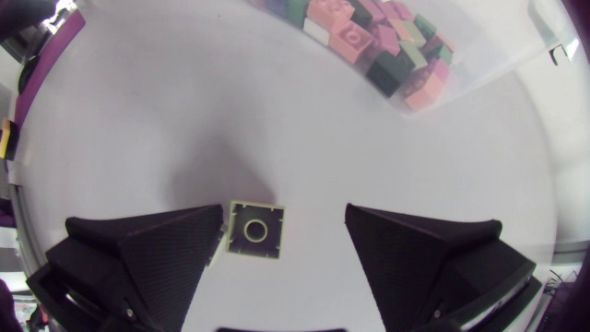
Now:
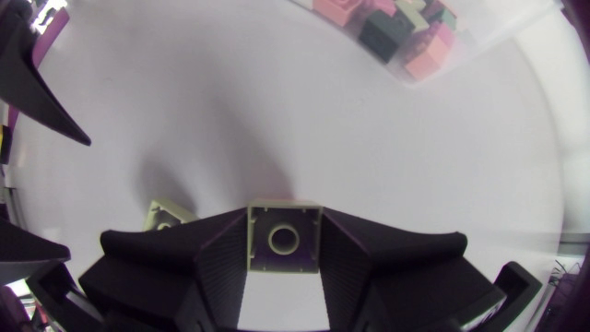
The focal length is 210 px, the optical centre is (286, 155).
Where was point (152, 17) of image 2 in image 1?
[176, 37]
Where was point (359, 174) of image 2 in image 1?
[362, 193]
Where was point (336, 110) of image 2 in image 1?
[344, 138]
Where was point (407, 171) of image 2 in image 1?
[404, 190]
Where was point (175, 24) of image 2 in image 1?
[200, 47]
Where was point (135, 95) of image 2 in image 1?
[162, 112]
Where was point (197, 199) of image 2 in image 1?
[223, 211]
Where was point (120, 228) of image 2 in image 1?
hidden
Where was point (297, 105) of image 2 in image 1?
[312, 133]
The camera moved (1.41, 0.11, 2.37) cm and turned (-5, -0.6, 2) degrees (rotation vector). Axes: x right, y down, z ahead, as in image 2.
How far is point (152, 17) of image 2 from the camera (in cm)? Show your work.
Match in image 1: (176, 37)
Lens distortion: too large to triangulate
Depth ≈ 15.3 cm
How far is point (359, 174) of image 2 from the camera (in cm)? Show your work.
Match in image 1: (362, 193)
Lens distortion: small
Without the rotation = (362, 193) rotated by (5, 0.6, -2) degrees = (365, 172)
Parallax in x = 365 − 359 = 6 px, too small to triangulate
Depth ≈ 13.4 cm
